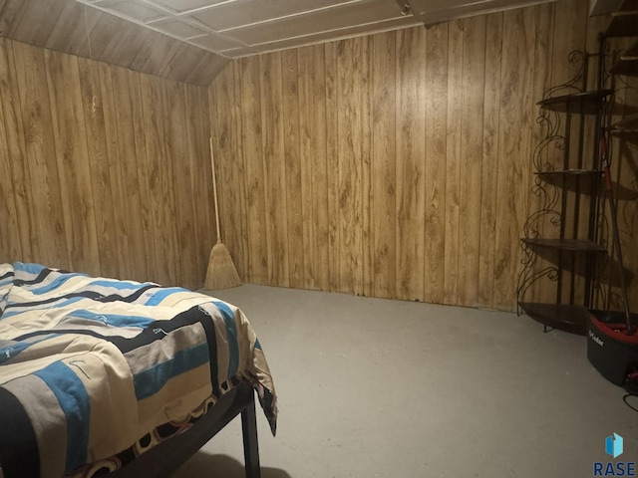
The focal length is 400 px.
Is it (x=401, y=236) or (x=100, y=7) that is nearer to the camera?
(x=100, y=7)

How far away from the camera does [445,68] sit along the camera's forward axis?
296 centimetres

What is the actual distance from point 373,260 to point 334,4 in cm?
194

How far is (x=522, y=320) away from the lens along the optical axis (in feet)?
9.37

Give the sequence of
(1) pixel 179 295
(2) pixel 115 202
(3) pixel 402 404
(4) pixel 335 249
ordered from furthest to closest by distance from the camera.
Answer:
(4) pixel 335 249
(2) pixel 115 202
(3) pixel 402 404
(1) pixel 179 295

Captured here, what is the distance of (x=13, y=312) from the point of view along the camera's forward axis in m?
1.36

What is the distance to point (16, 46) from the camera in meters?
2.37

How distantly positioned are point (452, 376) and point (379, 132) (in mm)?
1958

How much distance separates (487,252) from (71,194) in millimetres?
3003

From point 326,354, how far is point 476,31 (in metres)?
2.45

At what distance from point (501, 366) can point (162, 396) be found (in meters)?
1.87

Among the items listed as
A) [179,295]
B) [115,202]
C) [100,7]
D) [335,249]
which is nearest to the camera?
[179,295]

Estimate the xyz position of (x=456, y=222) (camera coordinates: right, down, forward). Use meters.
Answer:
(1.06, -0.13, 3.10)

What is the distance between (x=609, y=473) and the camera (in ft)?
4.72

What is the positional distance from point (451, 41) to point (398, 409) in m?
2.54

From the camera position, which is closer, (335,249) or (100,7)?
(100,7)

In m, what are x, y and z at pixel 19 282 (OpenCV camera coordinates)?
(-1.29, 0.19, 1.73)

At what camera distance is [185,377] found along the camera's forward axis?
1087 millimetres

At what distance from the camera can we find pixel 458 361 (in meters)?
2.29

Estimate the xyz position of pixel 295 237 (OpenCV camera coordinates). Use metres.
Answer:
(-0.22, -0.01, 3.73)

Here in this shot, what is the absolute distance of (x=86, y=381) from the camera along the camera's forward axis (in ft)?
2.83

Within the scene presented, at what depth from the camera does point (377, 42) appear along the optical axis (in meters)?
3.15

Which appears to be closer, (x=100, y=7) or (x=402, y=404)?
(x=402, y=404)
